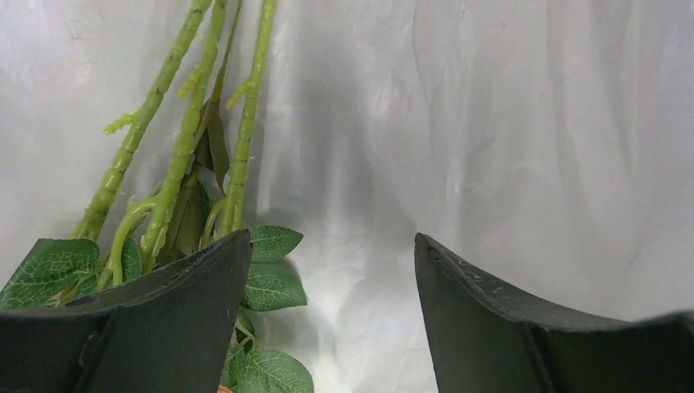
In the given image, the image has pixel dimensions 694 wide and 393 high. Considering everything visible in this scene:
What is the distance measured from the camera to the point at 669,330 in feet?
0.119

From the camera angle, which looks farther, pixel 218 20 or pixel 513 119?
pixel 513 119

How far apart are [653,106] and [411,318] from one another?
0.158 meters

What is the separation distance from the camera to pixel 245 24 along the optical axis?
5.74 inches

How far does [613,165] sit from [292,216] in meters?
0.161

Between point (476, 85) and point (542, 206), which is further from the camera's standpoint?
point (542, 206)

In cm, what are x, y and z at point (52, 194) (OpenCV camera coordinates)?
(-13.8, -0.2, 16.4)

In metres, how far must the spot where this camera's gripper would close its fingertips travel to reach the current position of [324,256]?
0.035

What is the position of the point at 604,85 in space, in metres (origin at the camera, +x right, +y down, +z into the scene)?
(0.119, -0.052, 0.161)

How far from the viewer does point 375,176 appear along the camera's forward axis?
0.554ft

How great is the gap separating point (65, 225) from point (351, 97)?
0.150m

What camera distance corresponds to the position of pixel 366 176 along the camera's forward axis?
0.169 m

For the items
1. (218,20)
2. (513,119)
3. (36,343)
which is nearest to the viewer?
(36,343)

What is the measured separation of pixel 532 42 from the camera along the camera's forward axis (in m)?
0.153

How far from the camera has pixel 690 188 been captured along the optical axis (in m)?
0.177

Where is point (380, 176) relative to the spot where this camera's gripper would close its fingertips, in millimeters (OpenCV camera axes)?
(23, -28, 20)

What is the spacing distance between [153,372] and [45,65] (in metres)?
0.145

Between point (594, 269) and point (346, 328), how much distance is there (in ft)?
0.460

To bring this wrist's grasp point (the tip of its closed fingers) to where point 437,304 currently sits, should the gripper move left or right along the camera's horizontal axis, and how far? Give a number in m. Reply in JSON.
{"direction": "right", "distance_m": 0.035}

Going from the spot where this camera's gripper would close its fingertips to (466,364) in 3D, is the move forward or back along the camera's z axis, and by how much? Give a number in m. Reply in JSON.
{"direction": "back", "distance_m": 0.065}

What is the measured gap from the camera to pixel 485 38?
0.499 feet

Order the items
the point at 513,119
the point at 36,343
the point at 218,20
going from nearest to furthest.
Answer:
the point at 36,343, the point at 218,20, the point at 513,119

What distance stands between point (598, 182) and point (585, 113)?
0.037 meters

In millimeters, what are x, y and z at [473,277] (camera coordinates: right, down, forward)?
(35, 21, 96)

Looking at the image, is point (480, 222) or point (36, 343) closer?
point (36, 343)

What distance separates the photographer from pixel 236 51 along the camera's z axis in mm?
149

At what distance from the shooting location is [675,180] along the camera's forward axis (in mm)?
176
